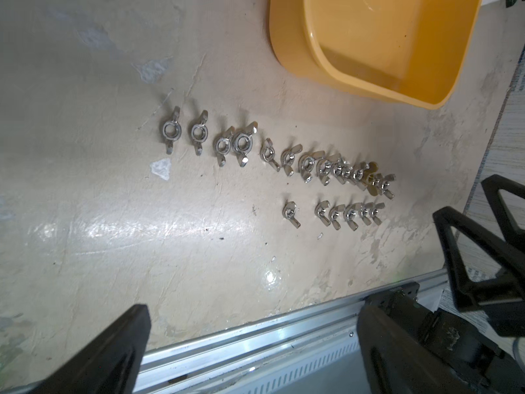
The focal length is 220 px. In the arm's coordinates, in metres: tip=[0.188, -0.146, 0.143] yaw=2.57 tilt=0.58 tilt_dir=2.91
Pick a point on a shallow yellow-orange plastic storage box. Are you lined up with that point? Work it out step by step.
Shallow yellow-orange plastic storage box: pixel (387, 50)
Going straight down, the gripper lands at: (181, 215)
Offset right in the image ≈ 0.267 m
Offset up in the image ≈ 0.156 m
Image right, in the arm's axes = (cos(yaw), sin(yaw)) = (cos(2.57), sin(2.57)) = (-0.841, 0.541)
Image up, in the arm's axes = (-sin(yaw), cos(yaw)) = (-0.541, -0.841)
Move = offset right × image right + offset up × image up = 0.267 × (-0.841, 0.541) + 0.156 × (-0.541, -0.841) = (-0.309, 0.013) m
Target = tip + move = (0.188, -0.146) + (-0.309, 0.013) = (-0.121, -0.133) m
Distance to move = √((-0.309)² + 0.013²) = 0.309 m
Lined up (within 0.02 m)? 0.309 ≥ 0.02, so no
